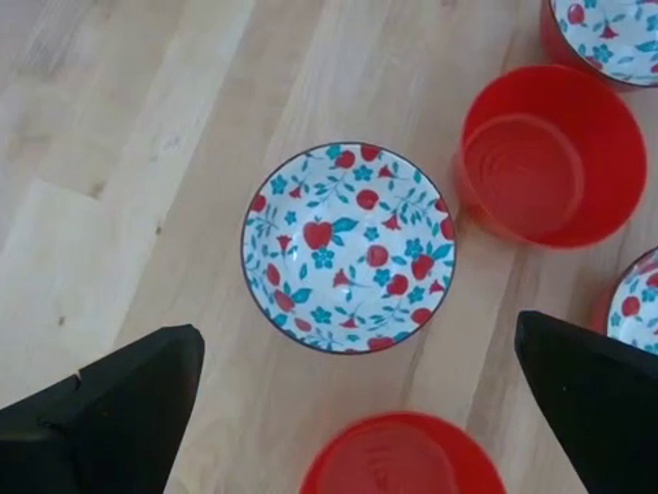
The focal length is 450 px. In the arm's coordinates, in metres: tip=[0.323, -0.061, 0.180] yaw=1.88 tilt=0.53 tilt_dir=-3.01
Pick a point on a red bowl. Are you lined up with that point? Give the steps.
Red bowl: pixel (400, 453)
Spot straight below the gripper: (308, 329)
Offset right in the image ≈ 0.064 m
Offset up in the image ≈ -0.078 m
Image right, in the arm's axes = (cos(yaw), sin(yaw)) = (cos(1.88), sin(1.88)) = (-0.304, 0.953)
Image up, in the arm's axes = (-sin(yaw), cos(yaw)) = (-0.953, -0.304)
Move = offset right × image right + offset up × image up = 0.064 × (-0.304, 0.953) + (-0.078) × (-0.953, -0.304) = (0.055, 0.085) m
New position = tip + move = (0.323, -0.061) + (0.055, 0.085) = (0.378, 0.024) m
Length of the move = √(0.055² + 0.085²) = 0.101 m
Lined up (within 0.02 m)? 0.101 ≥ 0.02, so no
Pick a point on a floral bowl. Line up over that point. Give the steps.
Floral bowl: pixel (348, 249)
Spot straight below the gripper: (308, 329)
Offset right in the image ≈ 0.030 m
Offset up in the image ≈ 0.052 m
Image right, in the arm's axes = (cos(yaw), sin(yaw)) = (cos(1.88), sin(1.88)) = (-0.304, 0.953)
Image up, in the arm's axes = (-sin(yaw), cos(yaw)) = (-0.953, -0.304)
Move = offset right × image right + offset up × image up = 0.030 × (-0.304, 0.953) + 0.052 × (-0.953, -0.304) = (-0.059, 0.013) m
New position = tip + move = (0.323, -0.061) + (-0.059, 0.013) = (0.264, -0.048) m
Length of the move = √((-0.059)² + 0.013²) = 0.060 m
Lined up to begin with (within 0.02 m)? 0.060 ≥ 0.02, so no
